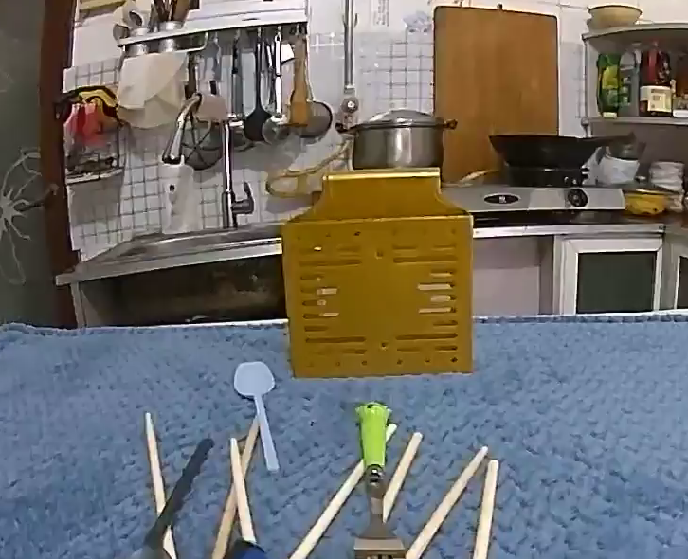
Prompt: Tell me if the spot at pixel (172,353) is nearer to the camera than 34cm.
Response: no

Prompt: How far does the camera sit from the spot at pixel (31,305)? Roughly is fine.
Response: 188cm

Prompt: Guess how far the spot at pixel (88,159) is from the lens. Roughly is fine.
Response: 161cm

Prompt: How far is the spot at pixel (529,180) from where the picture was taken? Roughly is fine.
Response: 153cm

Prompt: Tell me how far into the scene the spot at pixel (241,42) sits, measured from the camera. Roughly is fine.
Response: 170cm

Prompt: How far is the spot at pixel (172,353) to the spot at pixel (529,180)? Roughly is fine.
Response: 121cm

